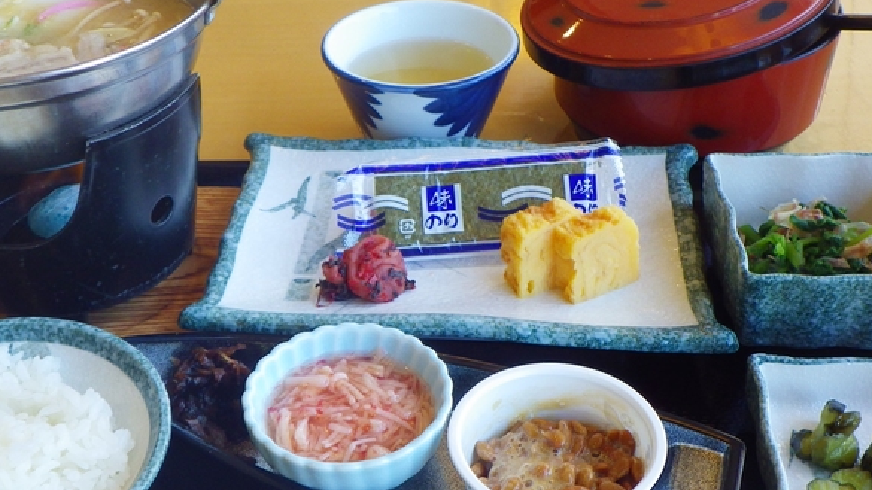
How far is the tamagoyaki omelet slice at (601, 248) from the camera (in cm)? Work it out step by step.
Edges: (597, 208), (597, 297)
Physical size ~ 4.1 cm
Size in pixels = 297 - 208 = 89 px
Focal length ~ 920 px
Depth = focal length * physical size / size in pixels = 920 * 4.1 / 89 = 42.4 cm
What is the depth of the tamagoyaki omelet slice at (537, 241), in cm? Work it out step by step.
Edges: (559, 197), (517, 297)
Physical size ~ 5.0 cm
Size in pixels = sqrt((559 - 517)**2 + (297 - 197)**2) = 108 px
Depth = focal length * physical size / size in pixels = 920 * 5.0 / 108 = 42.6 cm
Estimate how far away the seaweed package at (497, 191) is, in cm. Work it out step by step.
Edges: (333, 215), (626, 187)
Physical size ~ 15.2 cm
Size in pixels = sqrt((626 - 333)**2 + (215 - 187)**2) = 294 px
Depth = focal length * physical size / size in pixels = 920 * 15.2 / 294 = 47.6 cm
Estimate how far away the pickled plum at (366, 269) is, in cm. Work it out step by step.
Edges: (318, 285), (415, 285)
Physical size ~ 4.5 cm
Size in pixels = 415 - 318 = 97 px
Depth = focal length * physical size / size in pixels = 920 * 4.5 / 97 = 42.7 cm
